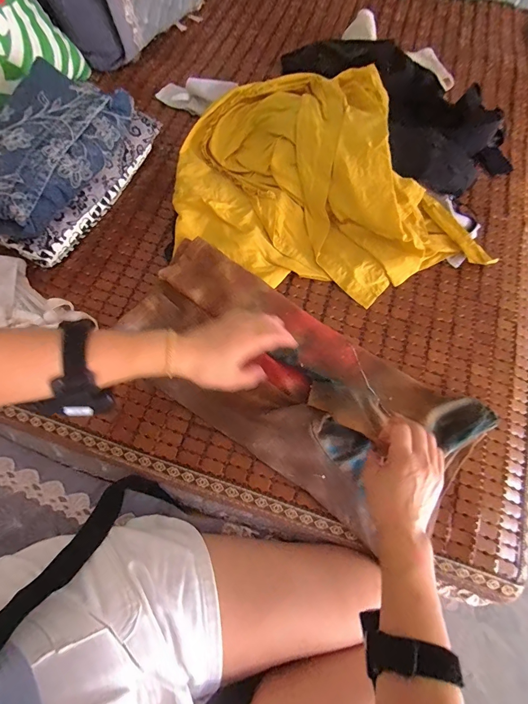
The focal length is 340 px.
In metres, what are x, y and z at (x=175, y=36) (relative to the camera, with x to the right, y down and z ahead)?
(-0.207, -0.737, 0.794)

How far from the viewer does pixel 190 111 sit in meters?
0.673

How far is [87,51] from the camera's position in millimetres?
685

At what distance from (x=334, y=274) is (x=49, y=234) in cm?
43.8

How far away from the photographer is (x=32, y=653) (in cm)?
27.4

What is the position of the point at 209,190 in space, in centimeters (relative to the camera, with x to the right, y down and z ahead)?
(-9.4, -27.9, 58.6)

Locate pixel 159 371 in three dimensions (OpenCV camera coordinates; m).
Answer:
(-0.105, 0.019, 0.340)

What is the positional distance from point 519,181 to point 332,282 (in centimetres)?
45.2

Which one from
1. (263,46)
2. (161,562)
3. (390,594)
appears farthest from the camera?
(263,46)

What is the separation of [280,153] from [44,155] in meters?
0.353

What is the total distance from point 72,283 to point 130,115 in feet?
0.906

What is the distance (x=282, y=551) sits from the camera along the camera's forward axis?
41.9 centimetres

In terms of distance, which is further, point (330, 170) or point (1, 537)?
point (330, 170)

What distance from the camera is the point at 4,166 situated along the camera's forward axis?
0.450 meters

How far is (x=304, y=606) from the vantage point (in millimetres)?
386

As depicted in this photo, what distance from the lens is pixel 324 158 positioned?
1.810ft

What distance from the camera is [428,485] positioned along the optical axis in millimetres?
340

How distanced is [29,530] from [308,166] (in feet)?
2.173

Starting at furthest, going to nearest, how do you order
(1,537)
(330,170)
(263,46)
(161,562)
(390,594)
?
(263,46) > (330,170) > (1,537) > (161,562) > (390,594)

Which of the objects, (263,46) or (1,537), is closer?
(1,537)

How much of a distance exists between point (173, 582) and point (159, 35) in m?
1.060

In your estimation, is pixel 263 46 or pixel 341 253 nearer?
pixel 341 253

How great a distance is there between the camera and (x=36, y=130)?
46.3 cm
